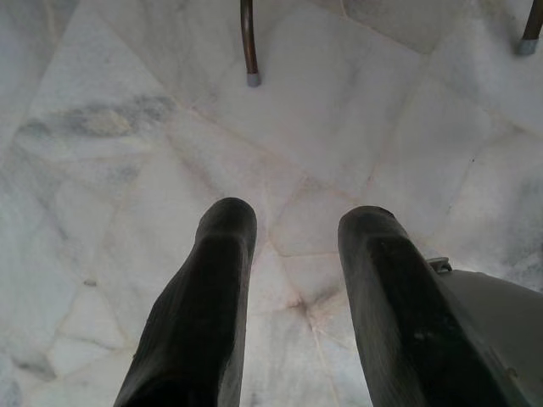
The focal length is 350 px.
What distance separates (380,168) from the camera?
0.60 m

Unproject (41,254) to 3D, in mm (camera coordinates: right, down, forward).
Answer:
(-504, 108, 746)

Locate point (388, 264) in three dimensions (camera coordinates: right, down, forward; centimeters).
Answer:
(2.3, 1.2, 6.8)

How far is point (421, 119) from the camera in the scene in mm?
588

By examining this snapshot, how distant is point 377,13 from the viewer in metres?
0.60

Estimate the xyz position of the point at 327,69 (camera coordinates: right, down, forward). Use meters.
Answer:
(0.101, -0.247, 0.615)

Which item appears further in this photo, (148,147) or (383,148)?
(148,147)

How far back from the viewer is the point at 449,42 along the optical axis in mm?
579

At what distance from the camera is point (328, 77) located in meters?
0.61

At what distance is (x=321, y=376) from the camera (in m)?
0.63

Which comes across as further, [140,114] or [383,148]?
[140,114]

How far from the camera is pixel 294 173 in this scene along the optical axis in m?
0.63

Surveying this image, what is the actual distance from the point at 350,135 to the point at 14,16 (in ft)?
2.68

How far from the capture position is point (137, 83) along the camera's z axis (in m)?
0.69

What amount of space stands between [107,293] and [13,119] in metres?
0.45

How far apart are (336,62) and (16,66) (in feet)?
2.36

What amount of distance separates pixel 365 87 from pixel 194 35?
13.57 inches

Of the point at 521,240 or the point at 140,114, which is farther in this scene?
the point at 140,114

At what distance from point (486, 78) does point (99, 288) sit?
830 mm

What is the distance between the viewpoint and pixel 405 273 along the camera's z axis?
6.5 cm

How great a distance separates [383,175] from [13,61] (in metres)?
0.85
